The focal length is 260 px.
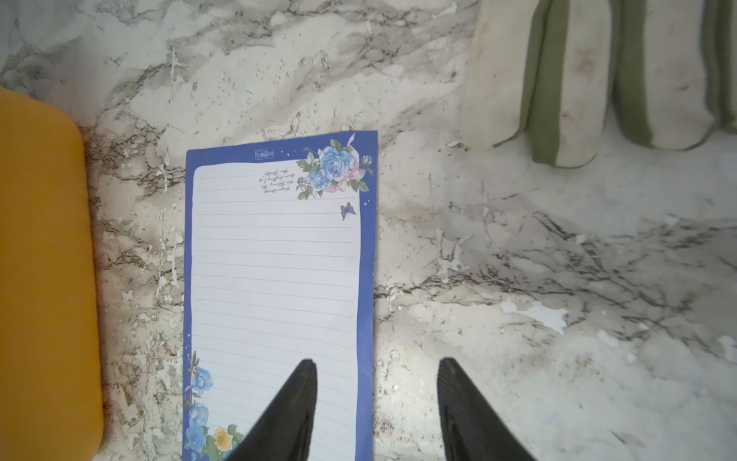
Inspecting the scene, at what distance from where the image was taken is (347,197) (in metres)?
0.178

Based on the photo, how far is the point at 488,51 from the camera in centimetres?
15.2

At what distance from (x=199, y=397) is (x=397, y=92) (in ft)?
0.882

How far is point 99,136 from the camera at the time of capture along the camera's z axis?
0.845 feet

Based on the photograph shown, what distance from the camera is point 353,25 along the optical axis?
181mm

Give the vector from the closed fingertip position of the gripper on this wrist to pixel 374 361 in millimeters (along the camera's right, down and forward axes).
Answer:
(2, 31, 76)

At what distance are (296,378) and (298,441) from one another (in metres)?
0.016

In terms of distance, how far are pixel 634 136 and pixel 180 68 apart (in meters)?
0.329

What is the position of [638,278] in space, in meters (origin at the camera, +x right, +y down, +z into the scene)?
(0.139, 0.024, 0.133)

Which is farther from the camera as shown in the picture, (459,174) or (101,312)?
(101,312)

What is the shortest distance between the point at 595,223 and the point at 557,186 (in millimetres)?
26

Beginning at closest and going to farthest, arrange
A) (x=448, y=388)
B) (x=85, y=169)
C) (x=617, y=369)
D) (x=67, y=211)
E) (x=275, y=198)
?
(x=448, y=388)
(x=617, y=369)
(x=275, y=198)
(x=67, y=211)
(x=85, y=169)

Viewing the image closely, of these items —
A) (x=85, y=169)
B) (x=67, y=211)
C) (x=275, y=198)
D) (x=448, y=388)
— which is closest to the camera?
(x=448, y=388)

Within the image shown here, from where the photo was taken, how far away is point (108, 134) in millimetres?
254

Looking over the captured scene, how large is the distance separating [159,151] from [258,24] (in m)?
0.136

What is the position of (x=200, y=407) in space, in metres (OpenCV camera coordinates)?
(-0.140, 0.137, 0.211)

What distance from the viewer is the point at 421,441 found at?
16.2 cm

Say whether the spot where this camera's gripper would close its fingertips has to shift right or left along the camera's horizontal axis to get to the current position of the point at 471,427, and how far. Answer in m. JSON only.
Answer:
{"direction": "right", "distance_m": 0.025}

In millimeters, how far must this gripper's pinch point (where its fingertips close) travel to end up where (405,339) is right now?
75

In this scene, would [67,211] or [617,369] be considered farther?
[67,211]

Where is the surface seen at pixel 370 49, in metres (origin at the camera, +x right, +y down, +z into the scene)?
(0.000, -0.115, 0.177)

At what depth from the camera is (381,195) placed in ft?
0.565

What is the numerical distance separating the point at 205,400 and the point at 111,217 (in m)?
0.187

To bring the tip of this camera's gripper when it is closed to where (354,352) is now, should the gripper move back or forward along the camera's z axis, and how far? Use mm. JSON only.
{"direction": "forward", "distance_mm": 77}

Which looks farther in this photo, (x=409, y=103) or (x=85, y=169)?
(x=85, y=169)

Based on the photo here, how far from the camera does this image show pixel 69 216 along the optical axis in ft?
0.771

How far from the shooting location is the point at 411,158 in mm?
167
